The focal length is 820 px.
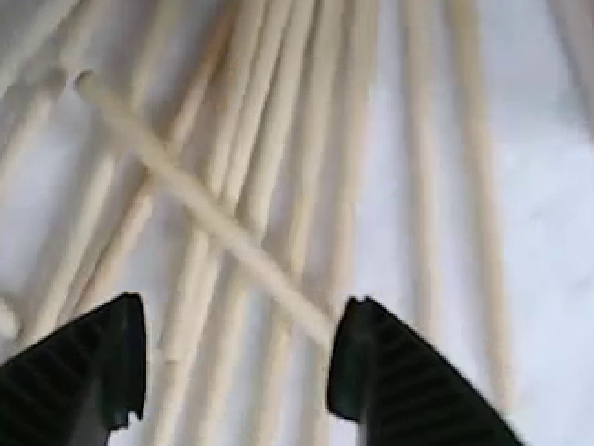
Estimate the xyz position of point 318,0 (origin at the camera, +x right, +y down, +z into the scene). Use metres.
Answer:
(0.005, -0.049, 0.183)

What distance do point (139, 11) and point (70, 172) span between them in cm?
3.7

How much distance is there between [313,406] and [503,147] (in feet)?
0.245

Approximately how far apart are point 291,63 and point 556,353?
0.097 metres

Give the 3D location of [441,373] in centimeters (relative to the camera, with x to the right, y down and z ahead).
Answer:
(1.9, 2.0, 11.4)

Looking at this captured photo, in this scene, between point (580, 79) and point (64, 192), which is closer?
point (64, 192)

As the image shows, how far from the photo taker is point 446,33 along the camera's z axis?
0.191 metres

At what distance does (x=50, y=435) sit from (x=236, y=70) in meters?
0.099

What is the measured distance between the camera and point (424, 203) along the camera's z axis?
0.637 ft

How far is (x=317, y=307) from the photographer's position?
0.623 ft

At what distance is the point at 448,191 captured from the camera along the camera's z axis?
196 millimetres

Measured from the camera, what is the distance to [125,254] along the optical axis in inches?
6.85

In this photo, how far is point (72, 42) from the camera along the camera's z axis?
0.165 meters

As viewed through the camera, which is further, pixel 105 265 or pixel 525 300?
pixel 525 300

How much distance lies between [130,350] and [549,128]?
120 mm

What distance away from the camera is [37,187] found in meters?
0.167

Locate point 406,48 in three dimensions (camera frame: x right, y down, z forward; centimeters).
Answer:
(2.4, -3.9, 18.8)

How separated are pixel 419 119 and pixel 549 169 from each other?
0.035 meters

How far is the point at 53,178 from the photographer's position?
0.168 meters

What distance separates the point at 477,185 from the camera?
198mm
